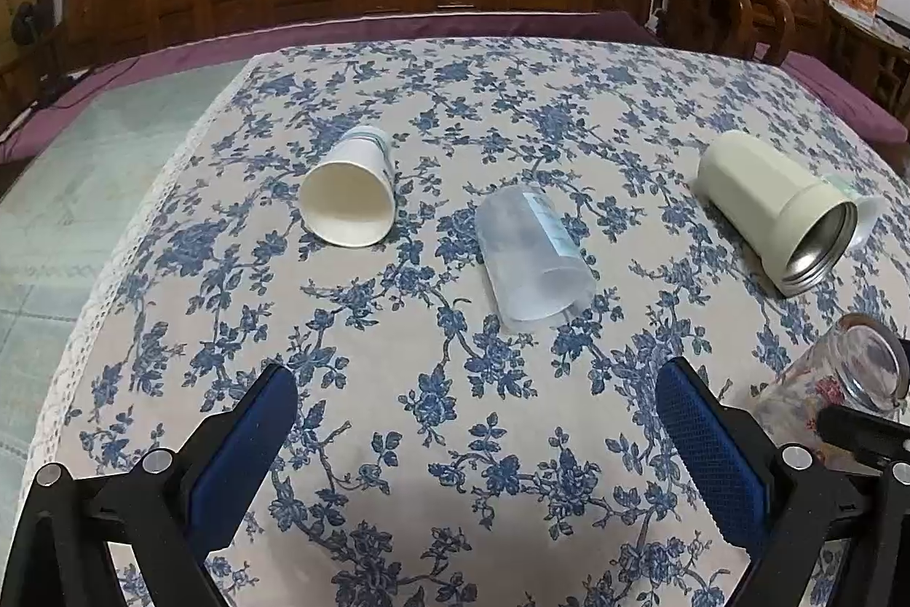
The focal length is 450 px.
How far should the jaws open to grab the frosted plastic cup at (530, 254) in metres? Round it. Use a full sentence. The real width of the frosted plastic cup at (530, 254) is roughly 0.06 metres.
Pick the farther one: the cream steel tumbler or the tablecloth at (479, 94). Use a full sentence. Of the cream steel tumbler and the tablecloth, the more remote from the camera is the tablecloth.
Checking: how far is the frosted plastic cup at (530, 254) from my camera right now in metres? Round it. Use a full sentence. The frosted plastic cup at (530, 254) sits 0.25 metres from the camera.
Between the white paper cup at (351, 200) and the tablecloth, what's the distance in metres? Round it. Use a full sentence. From the white paper cup at (351, 200) to the tablecloth it is 0.27 metres.
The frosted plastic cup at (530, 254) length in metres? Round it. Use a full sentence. The estimate for the length of the frosted plastic cup at (530, 254) is 0.09 metres.
